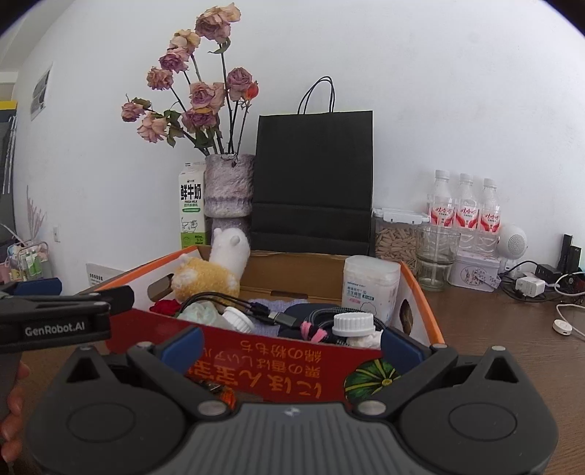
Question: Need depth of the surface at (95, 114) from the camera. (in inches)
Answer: 31.6

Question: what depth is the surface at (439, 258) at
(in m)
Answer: 0.453

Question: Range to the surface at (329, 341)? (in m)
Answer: 0.230

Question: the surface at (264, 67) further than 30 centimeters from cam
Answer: Yes.

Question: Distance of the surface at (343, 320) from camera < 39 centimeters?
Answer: Yes.

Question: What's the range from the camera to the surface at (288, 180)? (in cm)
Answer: 54.2

